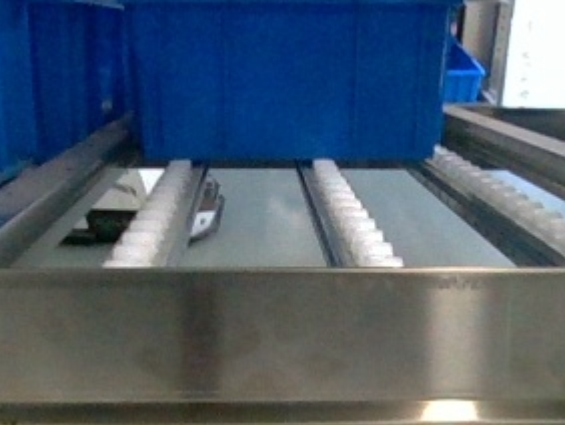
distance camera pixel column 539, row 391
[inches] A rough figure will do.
~15 in.
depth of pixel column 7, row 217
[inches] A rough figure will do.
~19 in.
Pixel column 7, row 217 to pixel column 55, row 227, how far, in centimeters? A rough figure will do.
~10 cm.
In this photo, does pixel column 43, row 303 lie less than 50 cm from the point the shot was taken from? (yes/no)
Yes.
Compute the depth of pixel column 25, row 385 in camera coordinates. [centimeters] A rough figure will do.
~37 cm.
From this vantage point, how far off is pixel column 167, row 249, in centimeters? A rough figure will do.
~53 cm.
